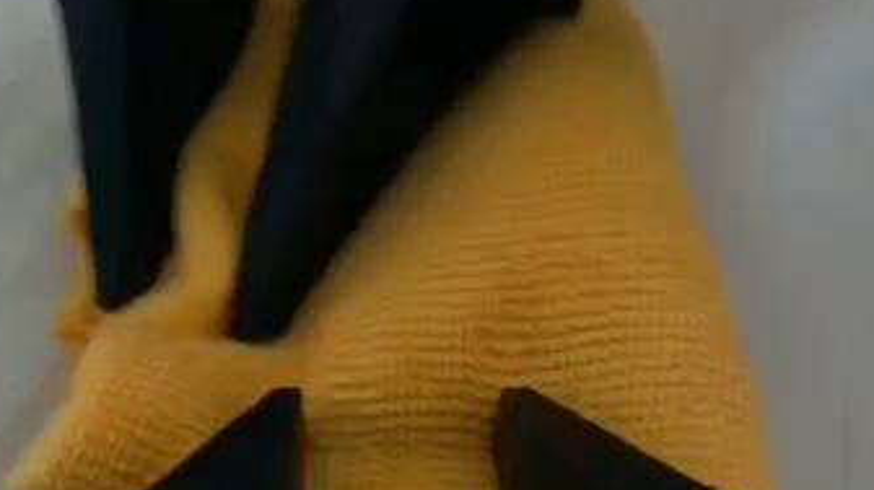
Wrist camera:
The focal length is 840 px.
<question>How long is a straight line from the fingertips to the yellow cloth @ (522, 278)?</question>
<answer>0.025 m</answer>
